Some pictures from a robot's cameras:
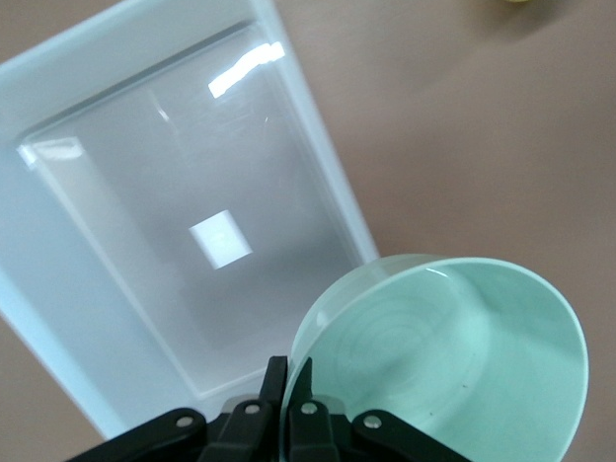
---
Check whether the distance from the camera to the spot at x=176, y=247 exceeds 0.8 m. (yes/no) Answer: no
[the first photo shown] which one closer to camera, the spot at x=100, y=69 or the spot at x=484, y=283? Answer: the spot at x=484, y=283
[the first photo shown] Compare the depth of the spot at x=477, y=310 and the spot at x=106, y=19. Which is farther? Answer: the spot at x=106, y=19
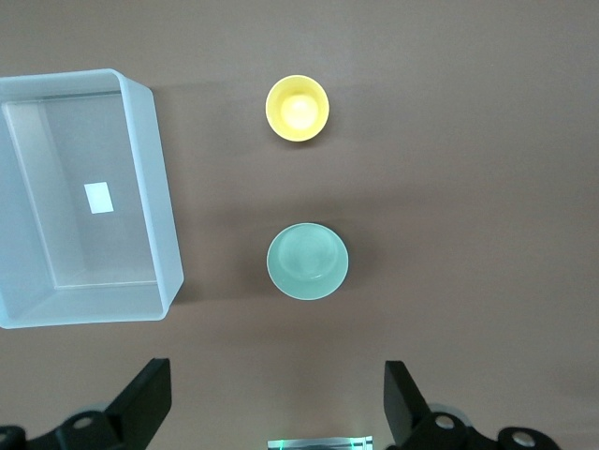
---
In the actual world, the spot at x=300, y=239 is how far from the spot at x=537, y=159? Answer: 0.369 m
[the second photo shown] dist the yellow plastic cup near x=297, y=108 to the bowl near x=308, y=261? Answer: 0.232 m
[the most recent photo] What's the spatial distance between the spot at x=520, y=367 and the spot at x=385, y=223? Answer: 0.360 m
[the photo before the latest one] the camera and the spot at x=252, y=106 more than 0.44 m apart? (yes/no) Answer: no
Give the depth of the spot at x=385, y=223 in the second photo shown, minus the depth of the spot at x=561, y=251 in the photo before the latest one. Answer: 0.196 m
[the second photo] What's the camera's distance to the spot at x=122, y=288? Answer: 0.589 m
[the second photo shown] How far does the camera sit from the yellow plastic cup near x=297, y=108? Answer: 0.511 m
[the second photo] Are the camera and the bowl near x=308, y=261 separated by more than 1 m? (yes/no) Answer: no
